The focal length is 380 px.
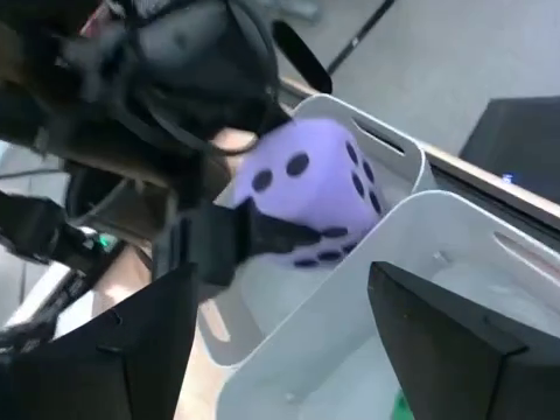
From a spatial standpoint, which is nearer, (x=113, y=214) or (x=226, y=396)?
(x=226, y=396)

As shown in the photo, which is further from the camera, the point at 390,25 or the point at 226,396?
the point at 390,25

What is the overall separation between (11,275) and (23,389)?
3.87 m

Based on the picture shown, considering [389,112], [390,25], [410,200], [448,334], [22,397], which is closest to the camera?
[22,397]

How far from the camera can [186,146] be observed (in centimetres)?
18.6

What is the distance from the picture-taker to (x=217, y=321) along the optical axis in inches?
11.89

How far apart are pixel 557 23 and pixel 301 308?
1.46m

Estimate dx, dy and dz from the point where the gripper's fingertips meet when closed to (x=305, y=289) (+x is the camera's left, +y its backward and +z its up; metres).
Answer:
(-0.020, -0.217, -0.050)

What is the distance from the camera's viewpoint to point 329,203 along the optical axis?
0.736ft

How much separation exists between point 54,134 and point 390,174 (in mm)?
248

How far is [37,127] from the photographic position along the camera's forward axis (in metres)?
0.16

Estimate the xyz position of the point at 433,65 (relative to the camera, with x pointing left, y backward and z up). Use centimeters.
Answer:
(-57.0, -146.0, 54.0)

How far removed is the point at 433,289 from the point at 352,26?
6.632 feet

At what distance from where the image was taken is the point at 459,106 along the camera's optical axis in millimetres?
1308

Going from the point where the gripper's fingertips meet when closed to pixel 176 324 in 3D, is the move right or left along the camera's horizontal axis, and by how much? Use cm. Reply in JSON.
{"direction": "left", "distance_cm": 2.3}

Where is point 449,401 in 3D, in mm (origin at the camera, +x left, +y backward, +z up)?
(-32, -73, -36)

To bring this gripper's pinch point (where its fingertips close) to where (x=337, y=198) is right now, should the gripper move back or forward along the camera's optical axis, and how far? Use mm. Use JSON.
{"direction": "forward", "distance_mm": 117}

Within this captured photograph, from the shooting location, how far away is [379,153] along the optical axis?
12.05 inches

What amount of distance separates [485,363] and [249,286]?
0.31 meters

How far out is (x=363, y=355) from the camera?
270 mm

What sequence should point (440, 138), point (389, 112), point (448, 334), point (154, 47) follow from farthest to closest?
point (389, 112)
point (440, 138)
point (154, 47)
point (448, 334)

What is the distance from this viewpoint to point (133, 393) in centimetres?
6.0

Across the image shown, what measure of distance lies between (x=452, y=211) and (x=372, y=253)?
0.05 m

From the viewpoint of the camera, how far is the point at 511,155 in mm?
639

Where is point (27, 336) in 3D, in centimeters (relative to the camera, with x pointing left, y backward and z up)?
(39.5, -54.9, -19.8)

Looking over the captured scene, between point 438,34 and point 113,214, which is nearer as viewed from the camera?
point 113,214

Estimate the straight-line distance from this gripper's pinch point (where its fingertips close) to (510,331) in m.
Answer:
0.06
